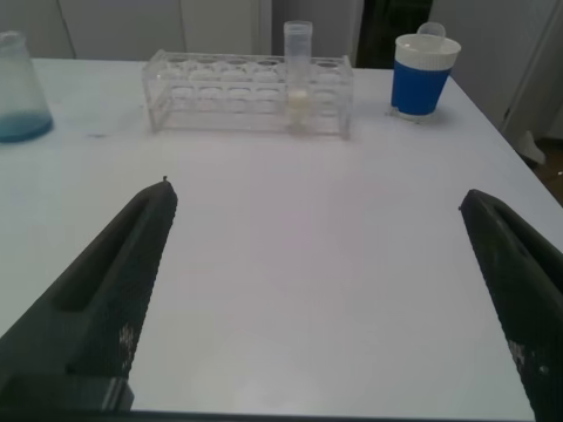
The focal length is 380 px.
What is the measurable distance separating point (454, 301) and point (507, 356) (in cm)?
4.8

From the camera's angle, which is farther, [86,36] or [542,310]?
[86,36]

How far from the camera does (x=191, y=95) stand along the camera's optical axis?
452 millimetres

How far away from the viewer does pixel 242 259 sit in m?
0.305

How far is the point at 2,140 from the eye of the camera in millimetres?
436

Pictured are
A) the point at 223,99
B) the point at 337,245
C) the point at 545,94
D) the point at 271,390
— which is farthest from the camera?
the point at 545,94

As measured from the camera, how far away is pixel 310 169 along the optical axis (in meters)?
0.406

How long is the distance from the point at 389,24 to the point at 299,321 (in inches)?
116.72

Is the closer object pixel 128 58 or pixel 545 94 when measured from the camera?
pixel 128 58

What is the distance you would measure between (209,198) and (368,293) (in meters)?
0.174

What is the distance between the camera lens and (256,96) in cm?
44.6

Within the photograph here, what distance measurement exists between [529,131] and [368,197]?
1.678m

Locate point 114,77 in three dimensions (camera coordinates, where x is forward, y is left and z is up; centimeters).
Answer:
(58.1, 25.4, 20.2)

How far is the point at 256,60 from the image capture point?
478 mm

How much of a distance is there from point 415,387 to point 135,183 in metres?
0.306

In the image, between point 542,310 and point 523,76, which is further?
point 523,76

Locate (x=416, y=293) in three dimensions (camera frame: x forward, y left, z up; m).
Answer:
(0.282, -0.101, -0.062)

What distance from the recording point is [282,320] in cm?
26.2

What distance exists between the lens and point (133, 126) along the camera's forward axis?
47.1 centimetres

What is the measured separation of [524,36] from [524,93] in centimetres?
21.4

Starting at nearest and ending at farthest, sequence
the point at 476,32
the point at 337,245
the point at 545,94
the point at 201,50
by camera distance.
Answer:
1. the point at 337,245
2. the point at 201,50
3. the point at 476,32
4. the point at 545,94

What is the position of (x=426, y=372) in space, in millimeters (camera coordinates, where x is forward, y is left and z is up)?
(235, -91, -101)

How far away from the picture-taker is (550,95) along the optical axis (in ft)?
5.284
